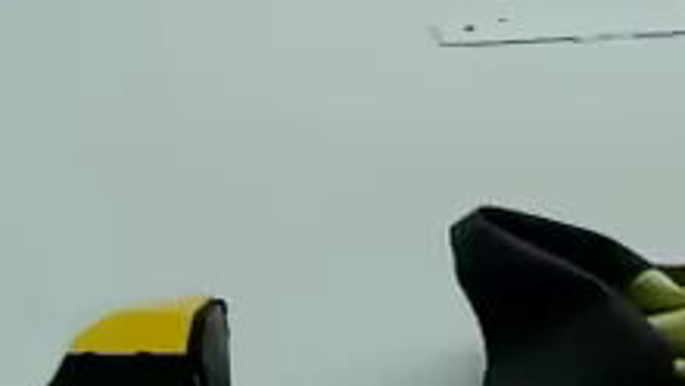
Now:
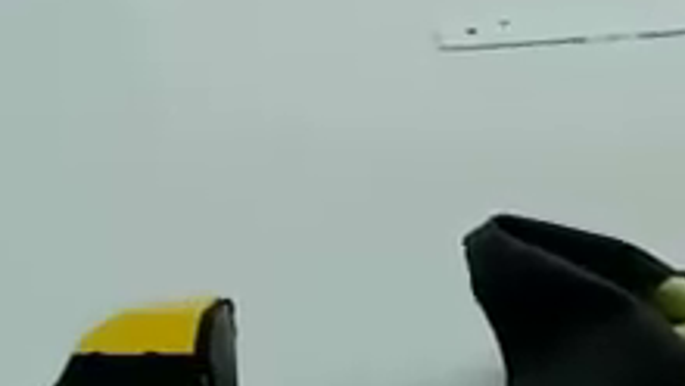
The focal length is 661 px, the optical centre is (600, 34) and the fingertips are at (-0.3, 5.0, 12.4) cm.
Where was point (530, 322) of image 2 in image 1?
[511, 310]
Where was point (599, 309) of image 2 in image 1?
[577, 300]
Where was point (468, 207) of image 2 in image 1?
[458, 199]
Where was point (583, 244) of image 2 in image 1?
[566, 237]
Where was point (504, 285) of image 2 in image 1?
[488, 274]
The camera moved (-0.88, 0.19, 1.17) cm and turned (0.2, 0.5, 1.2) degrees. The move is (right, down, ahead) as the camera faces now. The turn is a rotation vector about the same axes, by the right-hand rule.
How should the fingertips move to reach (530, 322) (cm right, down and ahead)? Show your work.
Match in image 1: (511, 310)
Lens distortion: too large to triangulate
Estimated depth ≈ 21.3 cm
Right of the camera ≈ -2.4 cm
Down from the camera ≈ 10.0 cm
Offset = (right, down, depth) − fingertips = (-2.4, 10.0, 21.3) − (-0.3, 5.0, 12.4) = (-2.1, 5.0, 8.9) cm
Between the fingers? no
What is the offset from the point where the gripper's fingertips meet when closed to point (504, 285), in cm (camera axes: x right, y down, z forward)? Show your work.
Match in image 1: (488, 274)
Lens distortion: too large to triangulate
Estimated depth ≈ 21.5 cm
Right of the camera ≈ -3.3 cm
Down from the camera ≈ 8.7 cm
Offset = (right, down, depth) − fingertips = (-3.3, 8.7, 21.5) − (-0.3, 5.0, 12.4) = (-3.0, 3.7, 9.1) cm
Between the fingers? no
